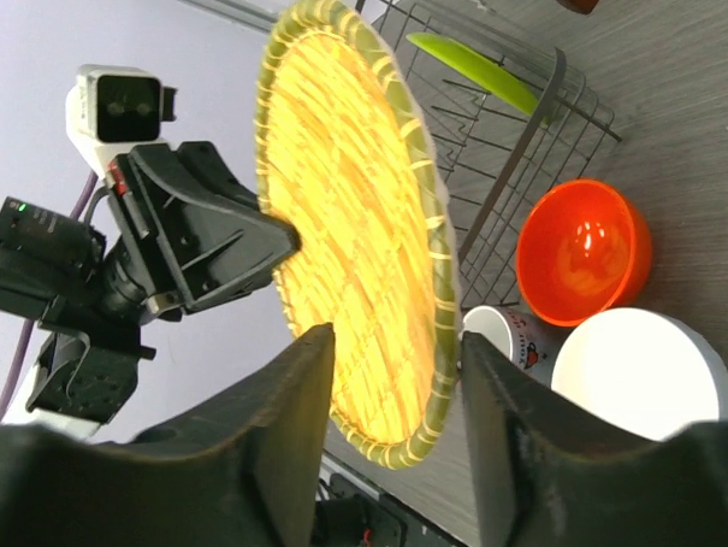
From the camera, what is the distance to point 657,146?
0.389 meters

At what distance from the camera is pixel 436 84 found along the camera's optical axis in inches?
27.00

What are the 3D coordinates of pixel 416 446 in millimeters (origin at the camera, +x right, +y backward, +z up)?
(18, -174, -58)

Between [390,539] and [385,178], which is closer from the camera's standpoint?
[385,178]

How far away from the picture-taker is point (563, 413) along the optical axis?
8.1cm

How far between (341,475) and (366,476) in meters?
0.055

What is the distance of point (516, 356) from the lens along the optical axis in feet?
1.269

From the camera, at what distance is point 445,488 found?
1.837 ft

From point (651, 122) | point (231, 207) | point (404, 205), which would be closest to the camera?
point (404, 205)

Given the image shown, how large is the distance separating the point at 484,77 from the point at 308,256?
0.239 meters

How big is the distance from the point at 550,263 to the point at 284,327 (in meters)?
0.634

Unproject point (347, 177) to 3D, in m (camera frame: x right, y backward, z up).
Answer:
(-0.006, -0.213, 0.039)

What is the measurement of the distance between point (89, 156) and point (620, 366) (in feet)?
1.199

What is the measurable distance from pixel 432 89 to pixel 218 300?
49.5cm

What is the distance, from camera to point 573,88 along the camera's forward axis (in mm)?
474

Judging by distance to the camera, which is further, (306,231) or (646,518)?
(306,231)

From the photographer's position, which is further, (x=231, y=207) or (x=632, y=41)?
(x=632, y=41)

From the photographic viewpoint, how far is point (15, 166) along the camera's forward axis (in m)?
0.780

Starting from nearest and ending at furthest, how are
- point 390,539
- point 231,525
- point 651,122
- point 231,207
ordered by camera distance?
point 231,525 < point 231,207 < point 651,122 < point 390,539

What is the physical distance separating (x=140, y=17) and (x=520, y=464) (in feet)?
3.200

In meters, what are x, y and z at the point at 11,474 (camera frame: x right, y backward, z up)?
(-0.022, -0.034, -0.013)

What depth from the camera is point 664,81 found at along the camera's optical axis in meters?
0.391

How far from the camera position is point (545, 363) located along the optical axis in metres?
0.406
